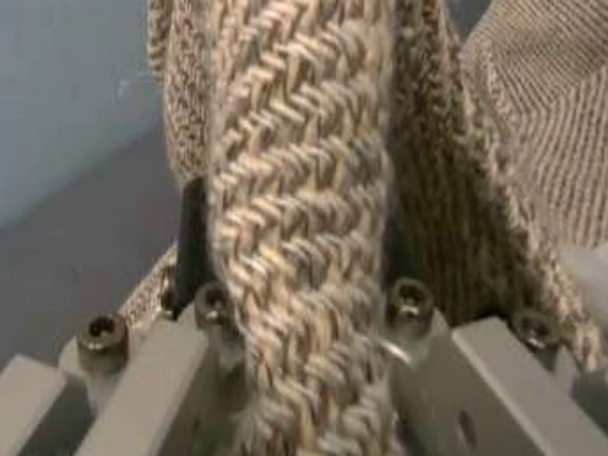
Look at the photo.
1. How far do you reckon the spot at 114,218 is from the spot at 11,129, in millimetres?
133
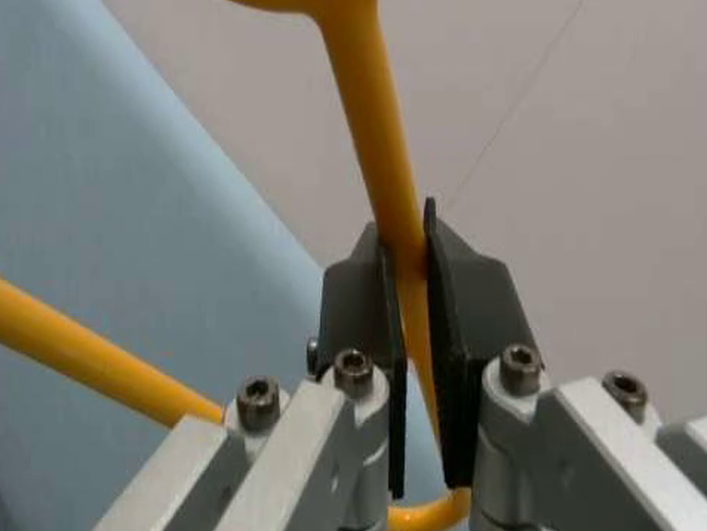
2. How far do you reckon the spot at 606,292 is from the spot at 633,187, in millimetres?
97
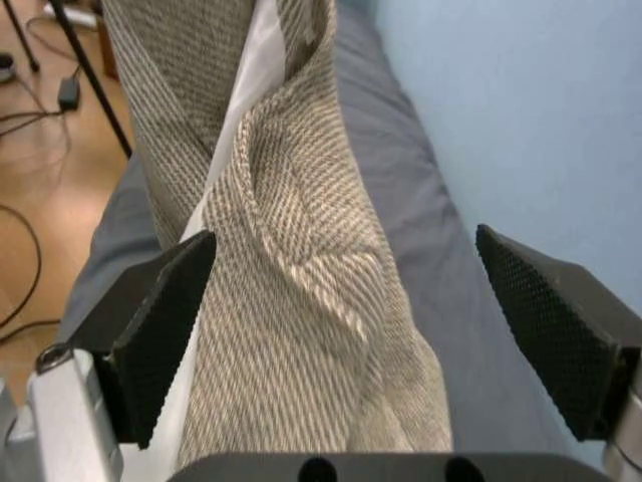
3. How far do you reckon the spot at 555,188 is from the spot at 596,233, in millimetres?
79
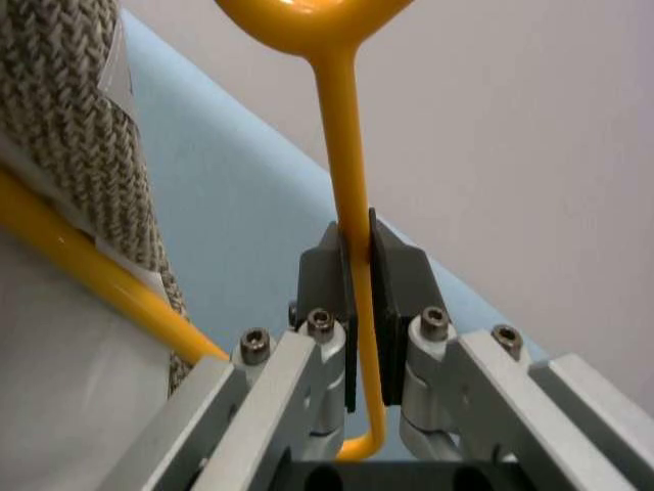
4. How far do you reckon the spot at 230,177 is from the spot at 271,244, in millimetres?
103
